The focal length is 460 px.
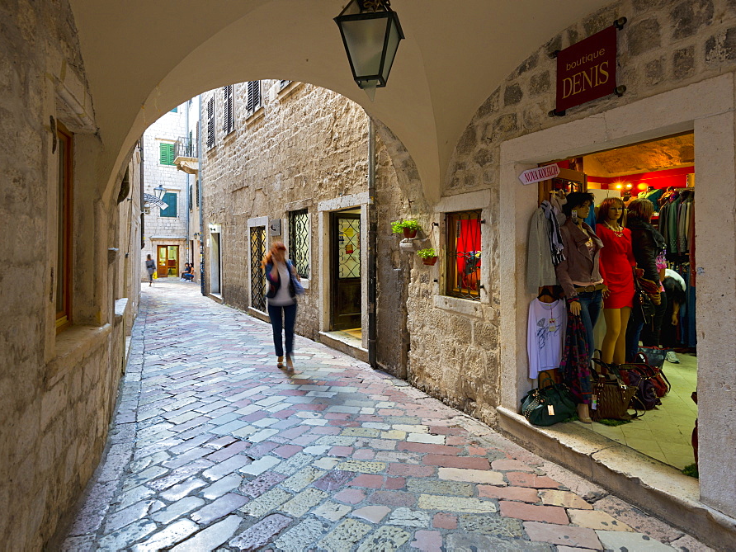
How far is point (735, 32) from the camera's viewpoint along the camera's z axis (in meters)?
2.18

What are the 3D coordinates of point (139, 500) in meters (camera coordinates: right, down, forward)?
(-1.31, 1.29, 2.66)

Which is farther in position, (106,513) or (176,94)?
(176,94)

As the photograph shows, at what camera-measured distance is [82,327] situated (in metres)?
2.93

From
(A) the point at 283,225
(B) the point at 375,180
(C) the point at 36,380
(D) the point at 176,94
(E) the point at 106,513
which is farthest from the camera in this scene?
(A) the point at 283,225

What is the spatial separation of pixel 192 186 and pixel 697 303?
77.8ft

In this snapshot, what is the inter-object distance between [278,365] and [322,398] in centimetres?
135

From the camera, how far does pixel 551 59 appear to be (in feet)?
10.5

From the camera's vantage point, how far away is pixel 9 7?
173 cm

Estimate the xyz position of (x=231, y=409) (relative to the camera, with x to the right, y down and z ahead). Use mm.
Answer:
(-1235, 1208, 4191)

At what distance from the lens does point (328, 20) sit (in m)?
3.56

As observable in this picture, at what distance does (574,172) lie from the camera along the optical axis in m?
3.85

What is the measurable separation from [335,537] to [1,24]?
8.45 ft

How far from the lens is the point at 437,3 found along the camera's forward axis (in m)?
3.27

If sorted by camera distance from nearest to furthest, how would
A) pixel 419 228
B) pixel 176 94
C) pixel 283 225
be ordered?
pixel 176 94
pixel 419 228
pixel 283 225

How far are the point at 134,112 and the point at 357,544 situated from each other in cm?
302

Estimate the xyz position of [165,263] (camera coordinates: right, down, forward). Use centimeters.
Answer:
(-1195, -73, 2736)

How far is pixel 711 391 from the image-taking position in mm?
2297

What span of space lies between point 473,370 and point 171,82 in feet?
11.1

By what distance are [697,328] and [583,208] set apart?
145 cm

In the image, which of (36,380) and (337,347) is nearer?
(36,380)

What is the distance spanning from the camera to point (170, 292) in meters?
17.4

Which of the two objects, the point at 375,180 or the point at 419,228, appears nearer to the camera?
the point at 419,228
